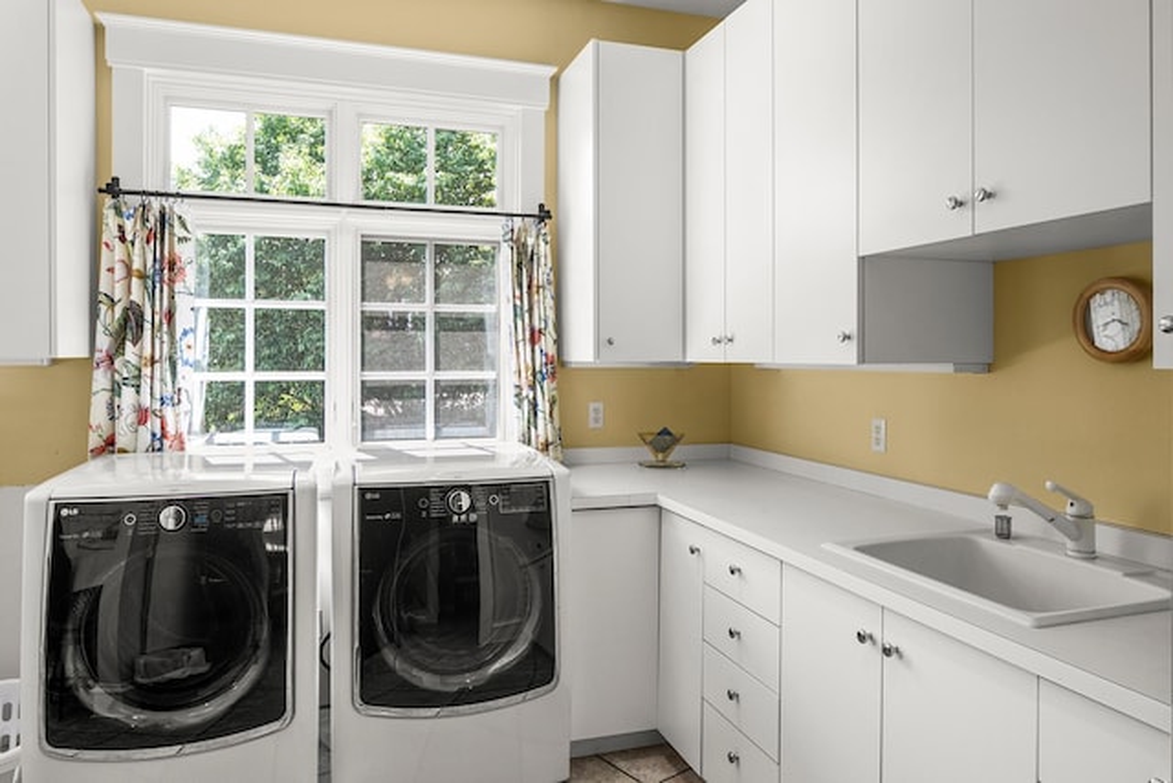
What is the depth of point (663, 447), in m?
3.283
